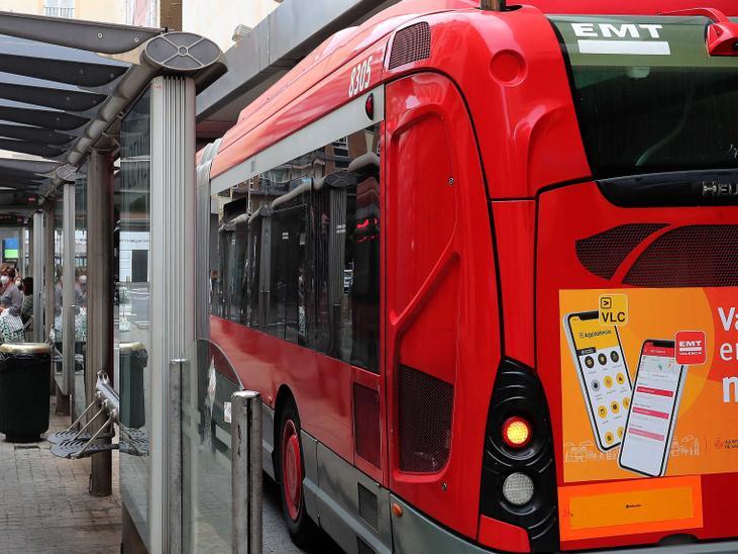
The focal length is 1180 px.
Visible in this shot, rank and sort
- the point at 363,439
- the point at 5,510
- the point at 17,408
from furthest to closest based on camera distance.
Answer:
the point at 17,408 > the point at 5,510 > the point at 363,439

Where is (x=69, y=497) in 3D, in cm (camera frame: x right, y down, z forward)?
(-213, 157, 834)

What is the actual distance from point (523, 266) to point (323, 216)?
2.14 metres

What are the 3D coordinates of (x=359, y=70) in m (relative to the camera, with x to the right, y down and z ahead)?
(-0.04, -0.93, 5.33)

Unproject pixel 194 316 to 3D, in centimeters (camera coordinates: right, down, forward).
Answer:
(-81, 19, 547)

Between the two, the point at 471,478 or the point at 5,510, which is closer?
the point at 471,478

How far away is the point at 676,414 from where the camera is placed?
432 centimetres

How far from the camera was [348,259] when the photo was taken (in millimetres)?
5601

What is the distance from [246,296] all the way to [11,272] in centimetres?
943

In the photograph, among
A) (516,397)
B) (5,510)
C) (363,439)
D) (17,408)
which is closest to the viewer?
(516,397)

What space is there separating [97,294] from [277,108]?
206 cm

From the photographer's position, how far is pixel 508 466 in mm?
4169

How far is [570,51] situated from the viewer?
14.2ft

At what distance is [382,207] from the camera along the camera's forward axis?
4.95 metres

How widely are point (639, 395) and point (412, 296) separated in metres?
0.95

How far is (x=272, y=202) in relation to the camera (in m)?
7.44

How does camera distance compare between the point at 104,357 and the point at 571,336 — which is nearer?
the point at 571,336

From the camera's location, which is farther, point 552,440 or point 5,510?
point 5,510

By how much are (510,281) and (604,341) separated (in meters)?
0.42

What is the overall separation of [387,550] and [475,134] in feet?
6.18

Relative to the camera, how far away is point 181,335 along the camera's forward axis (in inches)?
213

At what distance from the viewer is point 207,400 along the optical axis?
4.92m

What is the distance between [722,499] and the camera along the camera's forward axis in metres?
4.35
